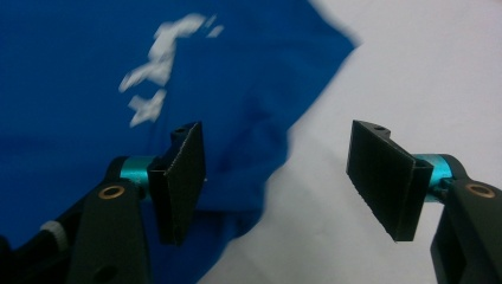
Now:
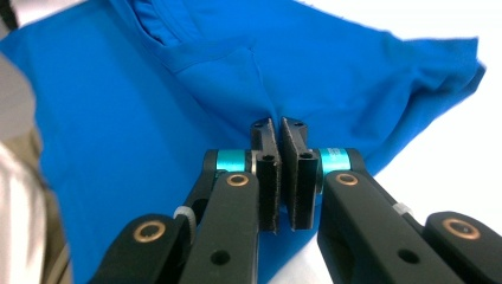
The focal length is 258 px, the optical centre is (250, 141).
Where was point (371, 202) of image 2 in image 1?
on the gripper
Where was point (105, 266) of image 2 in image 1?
on the gripper
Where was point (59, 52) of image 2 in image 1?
out of view
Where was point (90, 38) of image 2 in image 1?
out of view
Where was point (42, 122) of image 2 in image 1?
out of view
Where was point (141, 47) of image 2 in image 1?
out of view
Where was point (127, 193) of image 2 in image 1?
out of view
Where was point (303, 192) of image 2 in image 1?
on the gripper
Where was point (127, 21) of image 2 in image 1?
out of view
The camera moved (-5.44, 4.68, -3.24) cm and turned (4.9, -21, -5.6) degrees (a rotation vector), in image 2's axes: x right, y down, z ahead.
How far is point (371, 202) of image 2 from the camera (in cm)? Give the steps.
Match in image 1: it moves with the camera, so can't triangulate
Depth: about 6.1 cm
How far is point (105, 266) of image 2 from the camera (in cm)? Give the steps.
Match in image 1: it moves with the camera, so can't triangulate
Depth: about 4.7 cm
